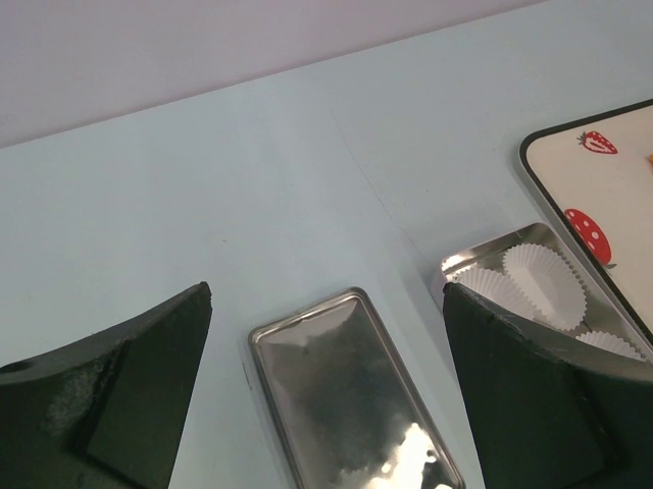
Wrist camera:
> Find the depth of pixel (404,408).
335 mm.
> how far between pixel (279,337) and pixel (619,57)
580 mm.
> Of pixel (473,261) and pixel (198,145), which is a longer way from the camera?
Pixel (198,145).
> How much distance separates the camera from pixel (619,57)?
534 mm.
